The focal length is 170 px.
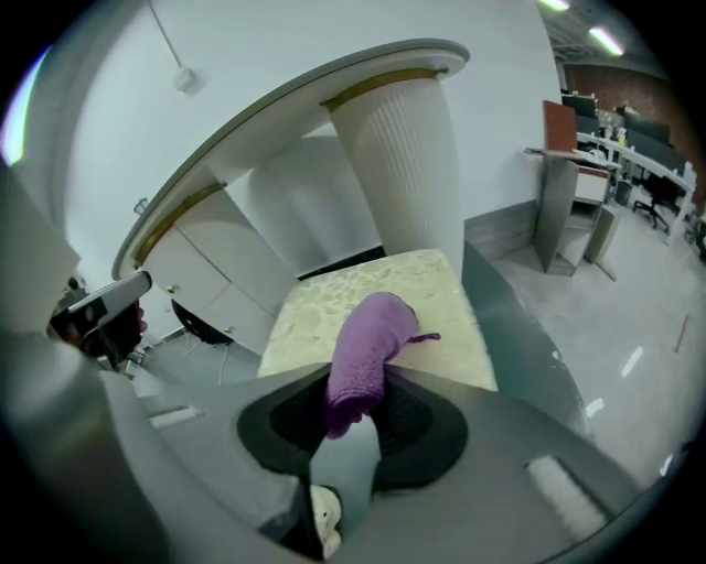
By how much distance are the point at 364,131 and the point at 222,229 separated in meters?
0.444

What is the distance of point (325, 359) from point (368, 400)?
0.471 ft

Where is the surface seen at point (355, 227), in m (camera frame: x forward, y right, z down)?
(0.847, 0.018, -0.283)

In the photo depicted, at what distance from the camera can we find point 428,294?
0.693 feet

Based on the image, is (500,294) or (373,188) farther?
(500,294)

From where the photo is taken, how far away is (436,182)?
1.025 ft

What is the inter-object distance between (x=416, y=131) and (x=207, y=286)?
2.058 ft

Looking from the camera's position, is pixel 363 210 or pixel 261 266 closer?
pixel 261 266

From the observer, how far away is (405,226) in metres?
0.408

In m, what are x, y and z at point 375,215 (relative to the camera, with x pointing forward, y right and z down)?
(0.457, 0.067, -0.190)

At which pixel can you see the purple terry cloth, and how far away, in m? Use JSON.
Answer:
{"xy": [370, 342], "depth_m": 0.096}

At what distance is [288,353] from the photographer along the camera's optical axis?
24.1cm

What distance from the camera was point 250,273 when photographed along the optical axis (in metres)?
0.483

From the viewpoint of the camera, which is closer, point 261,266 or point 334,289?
point 334,289

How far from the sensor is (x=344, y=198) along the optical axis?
0.740 metres

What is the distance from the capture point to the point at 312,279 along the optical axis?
351 mm

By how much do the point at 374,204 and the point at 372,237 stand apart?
1.566 ft

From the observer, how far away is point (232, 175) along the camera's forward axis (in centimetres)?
49.5
